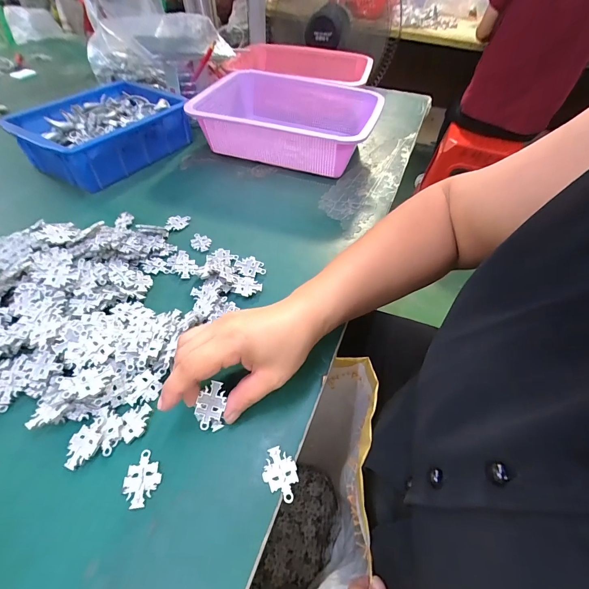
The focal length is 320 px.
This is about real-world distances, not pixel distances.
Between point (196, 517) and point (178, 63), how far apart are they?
0.669 m

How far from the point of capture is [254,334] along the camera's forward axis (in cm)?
23.4

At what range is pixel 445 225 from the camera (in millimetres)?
308

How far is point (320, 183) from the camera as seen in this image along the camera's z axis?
527mm

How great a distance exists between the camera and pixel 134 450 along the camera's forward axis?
0.825 feet

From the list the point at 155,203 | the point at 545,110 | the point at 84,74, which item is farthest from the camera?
the point at 545,110

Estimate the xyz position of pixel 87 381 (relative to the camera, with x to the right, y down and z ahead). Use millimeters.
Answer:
(-171, 72, 263)

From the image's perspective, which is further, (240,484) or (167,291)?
(167,291)

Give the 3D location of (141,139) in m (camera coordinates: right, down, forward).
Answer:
(-0.247, -0.251, 0.513)

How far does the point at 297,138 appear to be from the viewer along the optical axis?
463 mm

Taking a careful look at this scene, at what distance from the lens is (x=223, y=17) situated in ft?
5.046

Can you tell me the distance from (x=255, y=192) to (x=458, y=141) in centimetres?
116.7

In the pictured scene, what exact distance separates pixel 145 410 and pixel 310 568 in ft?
1.779

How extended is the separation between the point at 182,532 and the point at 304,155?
0.482m

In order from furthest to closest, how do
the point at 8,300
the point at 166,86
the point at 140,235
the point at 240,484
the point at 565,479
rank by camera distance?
the point at 166,86 > the point at 140,235 > the point at 8,300 > the point at 240,484 > the point at 565,479

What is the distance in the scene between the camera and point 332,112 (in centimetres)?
61.9

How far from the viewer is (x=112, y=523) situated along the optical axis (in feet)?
0.735

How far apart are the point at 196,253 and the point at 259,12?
0.568m

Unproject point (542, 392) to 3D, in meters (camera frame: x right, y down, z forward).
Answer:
(0.122, 0.048, 0.156)

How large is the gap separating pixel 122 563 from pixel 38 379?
0.161 metres

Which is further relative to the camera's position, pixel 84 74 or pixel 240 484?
pixel 84 74

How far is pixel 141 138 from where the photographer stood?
1.686ft

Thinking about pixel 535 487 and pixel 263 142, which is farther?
pixel 263 142
